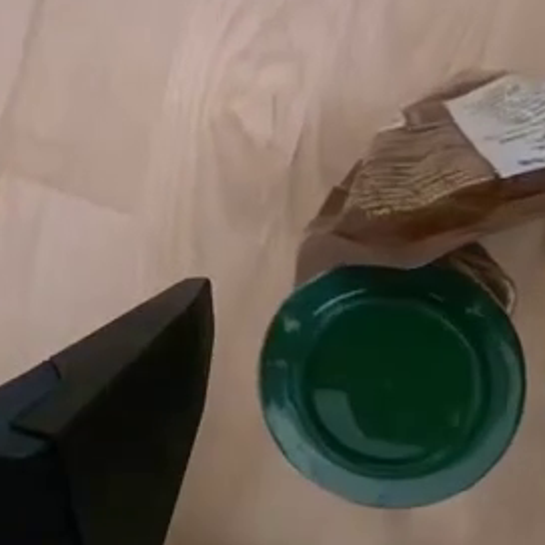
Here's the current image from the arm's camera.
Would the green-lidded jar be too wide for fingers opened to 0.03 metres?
yes
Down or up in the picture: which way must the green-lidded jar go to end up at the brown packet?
up
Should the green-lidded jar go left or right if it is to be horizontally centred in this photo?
left
